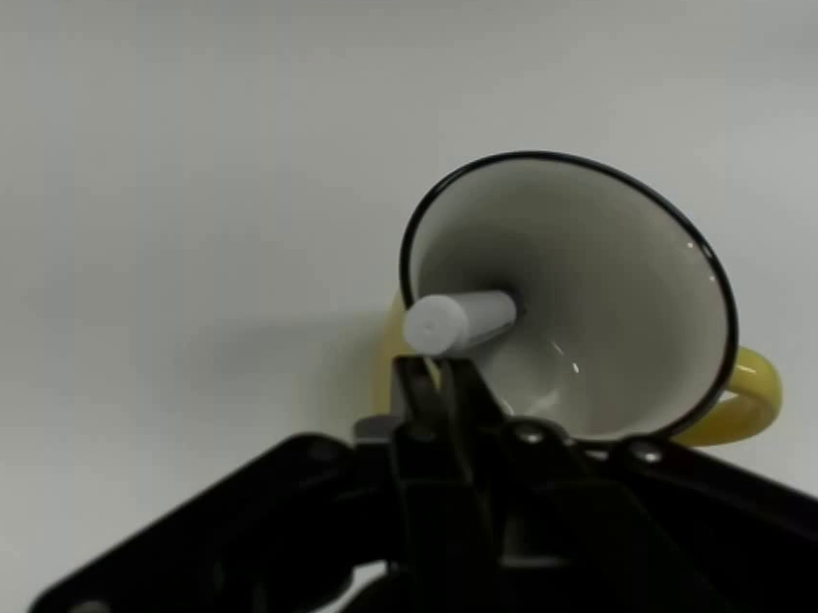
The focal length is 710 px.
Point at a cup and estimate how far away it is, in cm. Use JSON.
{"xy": [619, 358], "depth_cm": 24.5}
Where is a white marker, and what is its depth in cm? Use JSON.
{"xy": [450, 321], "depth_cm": 17.9}
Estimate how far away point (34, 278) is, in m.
0.28
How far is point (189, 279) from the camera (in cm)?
29.0
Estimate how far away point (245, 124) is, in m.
0.33
